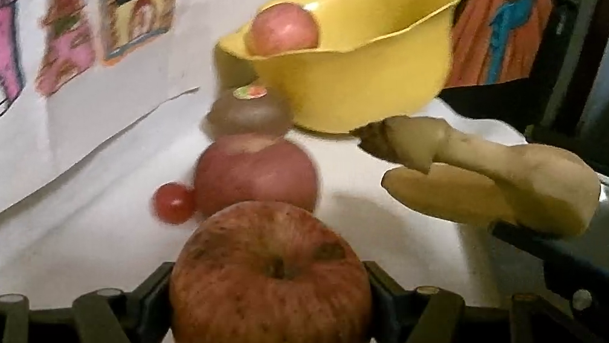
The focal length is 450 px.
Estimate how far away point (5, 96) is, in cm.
17.7
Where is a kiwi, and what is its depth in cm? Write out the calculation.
Position in the image: (246, 112)
Endpoints: (207, 114), (288, 109)
Apparent size = sqrt((288 - 207)^2 + (114 - 109)^2) = 81 px
Physical size: about 6.2 cm
Distance from the camera = focal length * physical size / apparent size = 450 * 6.2 / 81 = 34.4 cm
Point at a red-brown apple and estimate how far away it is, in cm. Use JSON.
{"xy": [270, 312], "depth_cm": 9.9}
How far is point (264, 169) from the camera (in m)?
0.229
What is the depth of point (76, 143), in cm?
23.7
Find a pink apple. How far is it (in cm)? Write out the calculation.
Position in the image: (283, 31)
Endpoints: (248, 34), (316, 22)
Apparent size = sqrt((316 - 248)^2 + (34 - 22)^2) = 69 px
Physical size: about 6.1 cm
Distance from the camera = focal length * physical size / apparent size = 450 * 6.1 / 69 = 39.8 cm
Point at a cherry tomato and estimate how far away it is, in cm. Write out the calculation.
Position in the image: (174, 203)
Endpoints: (173, 182), (173, 224)
Apparent size = 224 - 182 = 42 px
Physical size: about 2.5 cm
Distance from the camera = focal length * physical size / apparent size = 450 * 2.5 / 42 = 26.8 cm
